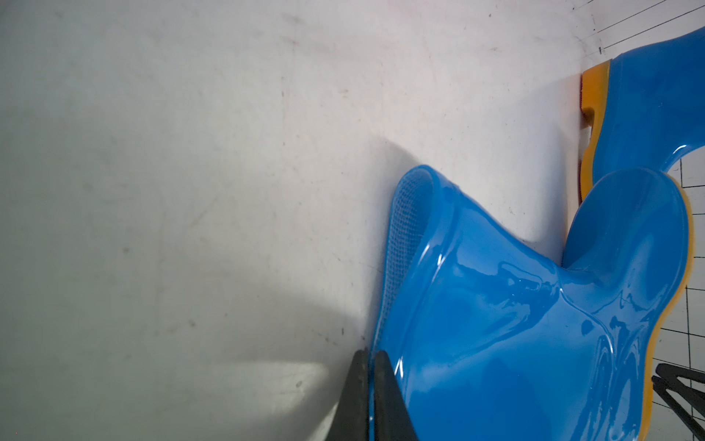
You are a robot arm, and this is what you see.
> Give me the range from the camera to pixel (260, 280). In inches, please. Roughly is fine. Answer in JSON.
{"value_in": 3}
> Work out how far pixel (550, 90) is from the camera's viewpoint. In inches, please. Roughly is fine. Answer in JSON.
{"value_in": 10}
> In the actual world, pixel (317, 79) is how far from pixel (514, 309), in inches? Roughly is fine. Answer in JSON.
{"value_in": 6}
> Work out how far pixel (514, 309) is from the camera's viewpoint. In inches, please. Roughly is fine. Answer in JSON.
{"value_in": 5}
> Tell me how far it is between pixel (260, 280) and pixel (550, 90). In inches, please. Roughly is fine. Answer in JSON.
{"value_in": 13}
